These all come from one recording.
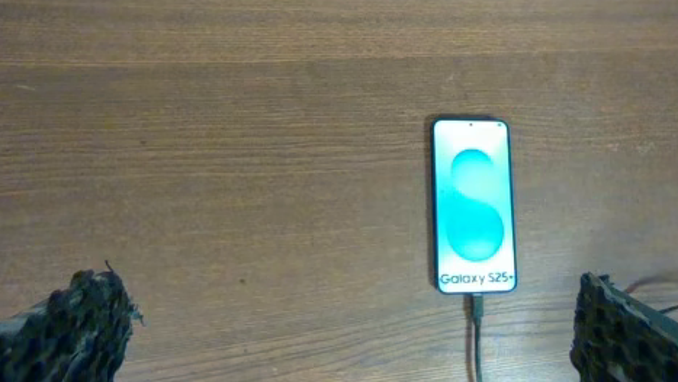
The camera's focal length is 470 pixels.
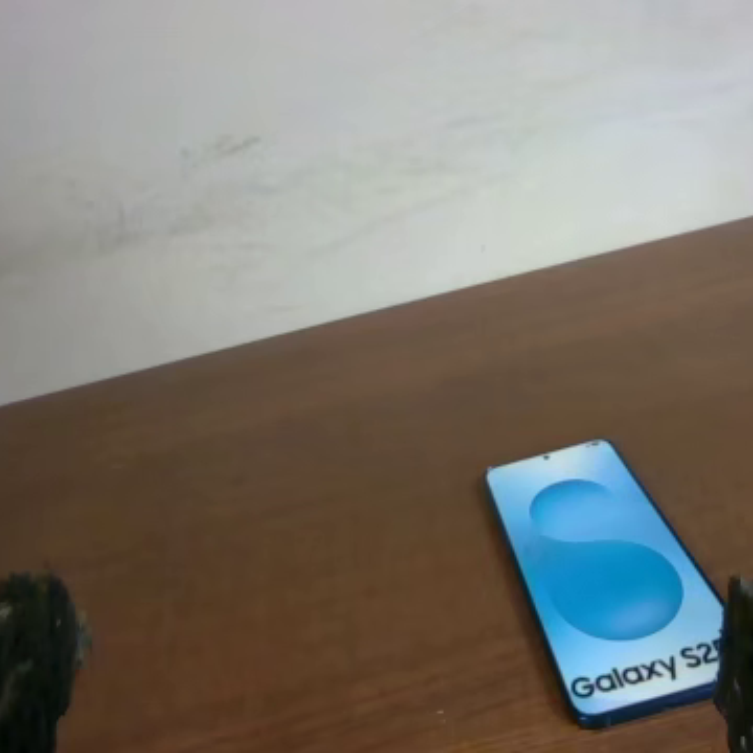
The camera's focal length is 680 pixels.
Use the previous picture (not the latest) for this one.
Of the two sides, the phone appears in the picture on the right.
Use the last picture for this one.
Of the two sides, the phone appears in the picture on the right.
